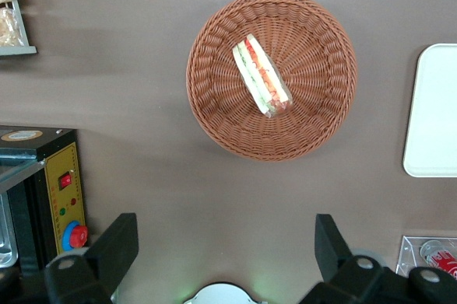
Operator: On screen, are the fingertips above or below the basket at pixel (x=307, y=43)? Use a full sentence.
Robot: The fingertips appear below the basket at pixel (x=307, y=43) in the photo.
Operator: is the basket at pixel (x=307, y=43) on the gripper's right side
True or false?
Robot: True.
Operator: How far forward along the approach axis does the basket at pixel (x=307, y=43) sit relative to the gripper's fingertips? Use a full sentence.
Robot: The forward distance from the fingertips along the gripper's pointing direction to the basket at pixel (x=307, y=43) is 15.9 inches.
